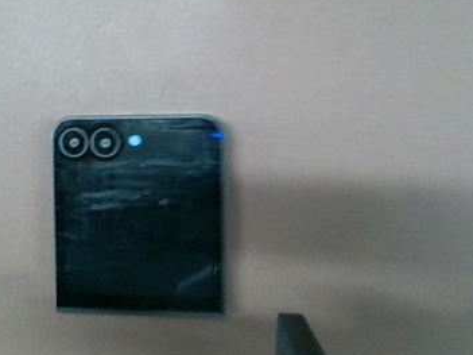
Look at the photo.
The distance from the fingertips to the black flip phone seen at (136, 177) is 7 cm.
